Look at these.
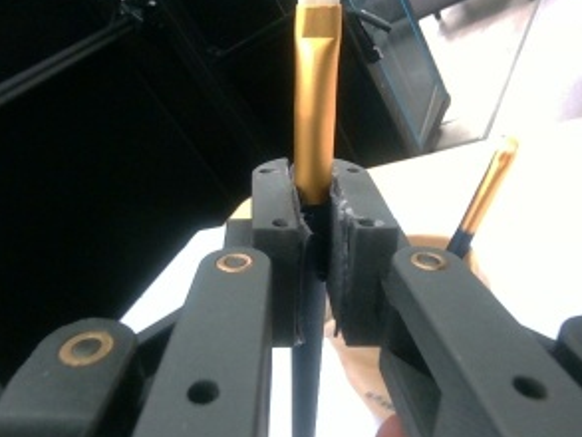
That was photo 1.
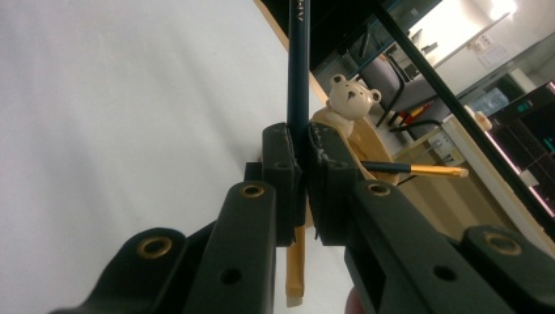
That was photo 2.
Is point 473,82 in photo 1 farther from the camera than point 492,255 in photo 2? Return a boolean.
true

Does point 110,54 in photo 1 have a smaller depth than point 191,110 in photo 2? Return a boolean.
false

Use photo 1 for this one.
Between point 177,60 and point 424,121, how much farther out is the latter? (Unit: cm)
51

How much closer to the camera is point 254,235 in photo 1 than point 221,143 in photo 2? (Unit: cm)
14

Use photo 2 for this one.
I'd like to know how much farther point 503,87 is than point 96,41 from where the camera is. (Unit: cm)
341

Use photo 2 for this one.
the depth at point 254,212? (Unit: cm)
7

